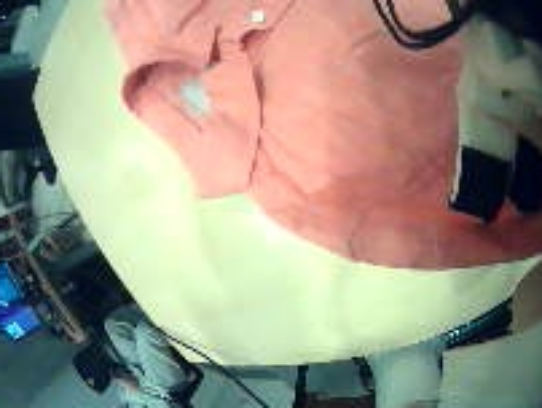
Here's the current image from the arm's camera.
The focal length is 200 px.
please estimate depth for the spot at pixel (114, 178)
233mm
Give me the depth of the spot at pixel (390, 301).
188mm
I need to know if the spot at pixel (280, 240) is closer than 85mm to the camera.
no
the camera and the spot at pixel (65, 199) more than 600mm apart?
yes
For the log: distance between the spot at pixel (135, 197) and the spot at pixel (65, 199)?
1913mm
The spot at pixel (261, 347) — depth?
261mm
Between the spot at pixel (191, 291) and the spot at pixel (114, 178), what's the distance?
204mm
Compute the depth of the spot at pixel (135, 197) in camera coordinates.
232mm
